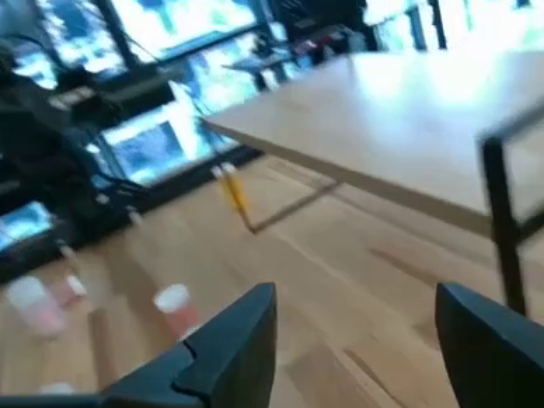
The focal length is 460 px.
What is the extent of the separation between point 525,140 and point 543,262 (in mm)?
181

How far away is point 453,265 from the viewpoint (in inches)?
14.56

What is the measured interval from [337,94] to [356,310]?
18.7 cm

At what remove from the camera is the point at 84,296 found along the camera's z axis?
56.7 centimetres

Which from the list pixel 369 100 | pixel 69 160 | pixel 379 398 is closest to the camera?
pixel 379 398

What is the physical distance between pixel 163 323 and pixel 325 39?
91.33 inches

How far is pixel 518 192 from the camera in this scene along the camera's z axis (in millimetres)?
167

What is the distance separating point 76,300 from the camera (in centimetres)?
56.4

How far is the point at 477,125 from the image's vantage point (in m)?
0.238

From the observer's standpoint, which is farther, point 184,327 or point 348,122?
point 184,327

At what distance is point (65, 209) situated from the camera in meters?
0.717

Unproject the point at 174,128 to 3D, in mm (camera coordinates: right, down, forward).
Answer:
(-648, -511, 3202)

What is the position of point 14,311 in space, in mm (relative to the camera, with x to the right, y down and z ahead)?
(-320, 136, 599)

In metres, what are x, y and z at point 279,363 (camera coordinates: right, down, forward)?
(0.007, 0.122, 0.344)

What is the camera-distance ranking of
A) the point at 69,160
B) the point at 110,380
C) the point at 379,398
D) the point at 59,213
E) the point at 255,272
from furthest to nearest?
the point at 59,213
the point at 69,160
the point at 255,272
the point at 110,380
the point at 379,398

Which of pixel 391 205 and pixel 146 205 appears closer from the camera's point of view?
pixel 391 205

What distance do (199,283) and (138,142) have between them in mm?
2824

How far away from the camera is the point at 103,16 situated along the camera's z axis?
4.759ft

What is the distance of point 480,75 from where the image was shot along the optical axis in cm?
31.2

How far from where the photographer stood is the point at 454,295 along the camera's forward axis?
0.091 m

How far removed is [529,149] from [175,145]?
316.6 cm

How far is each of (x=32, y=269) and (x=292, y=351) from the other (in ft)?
1.671
